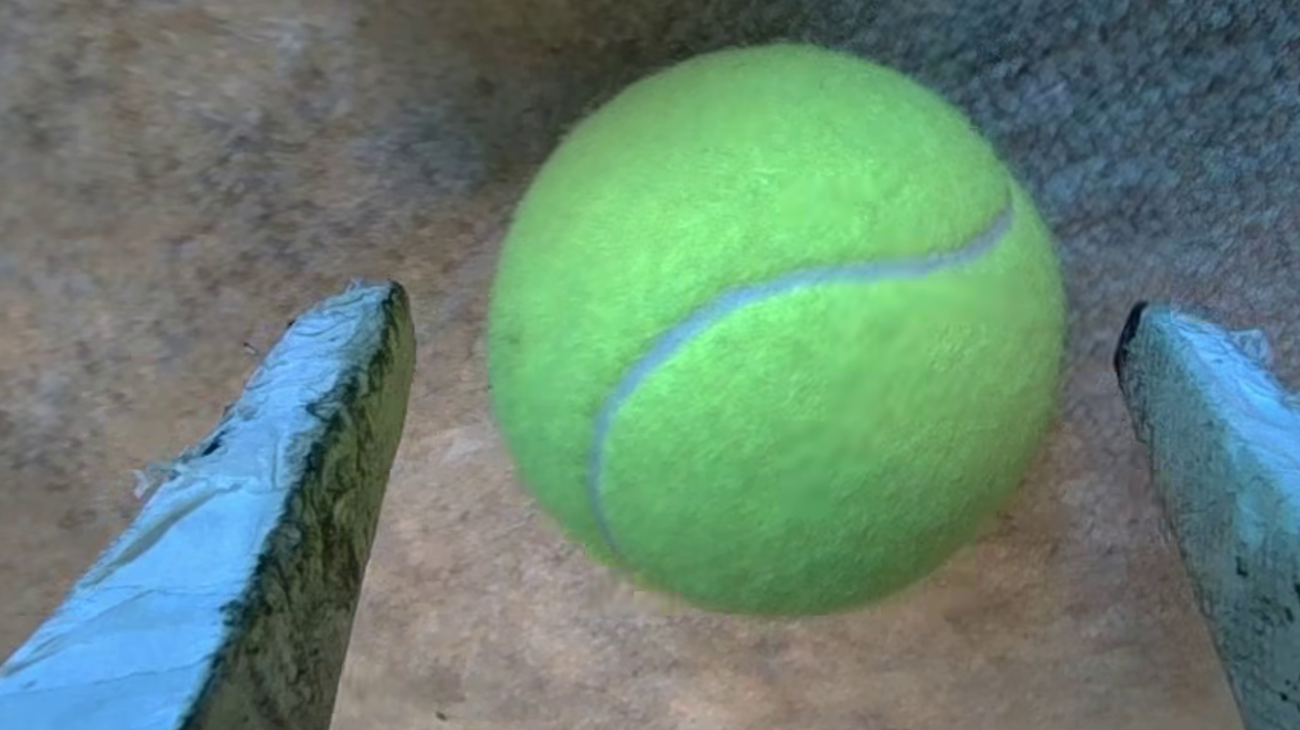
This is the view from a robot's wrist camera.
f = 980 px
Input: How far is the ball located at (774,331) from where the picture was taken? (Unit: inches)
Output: 3.6 inches
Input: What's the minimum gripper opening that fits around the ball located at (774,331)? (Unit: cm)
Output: 6.2 centimeters
